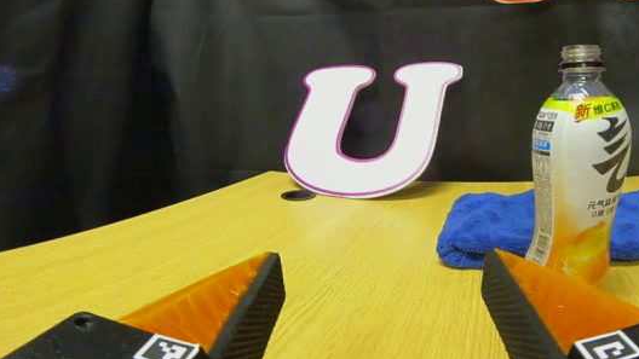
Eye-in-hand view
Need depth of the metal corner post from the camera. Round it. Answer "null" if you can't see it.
null
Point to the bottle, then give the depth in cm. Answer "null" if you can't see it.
<581, 166>, 18 centimetres
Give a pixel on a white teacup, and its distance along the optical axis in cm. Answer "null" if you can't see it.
null
